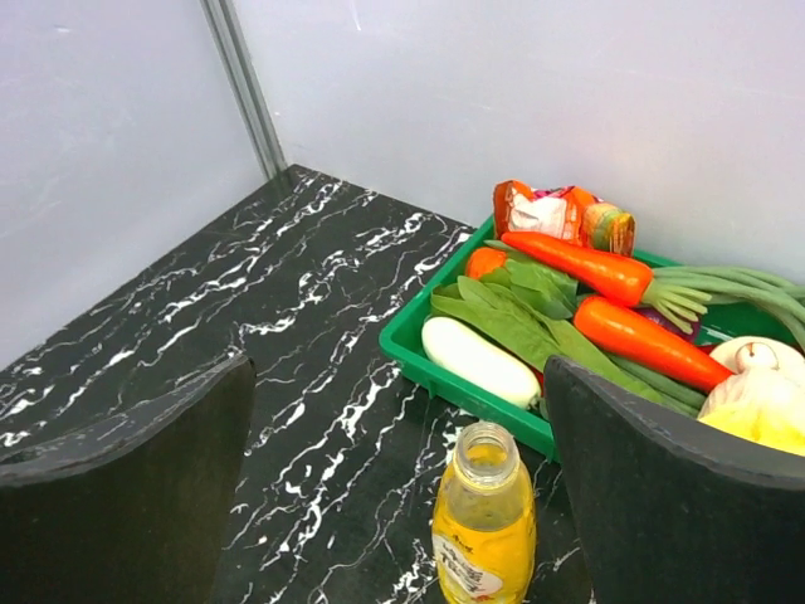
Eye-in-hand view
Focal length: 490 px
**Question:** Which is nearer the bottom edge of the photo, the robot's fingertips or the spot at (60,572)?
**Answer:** The spot at (60,572) is nearer the bottom of the photo than the robot's fingertips.

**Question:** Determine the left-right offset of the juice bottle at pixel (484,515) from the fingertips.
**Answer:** For the juice bottle at pixel (484,515): 3.9 cm right.

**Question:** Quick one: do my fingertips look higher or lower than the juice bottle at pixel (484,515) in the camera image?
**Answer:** The fingertips are higher in the camera image.

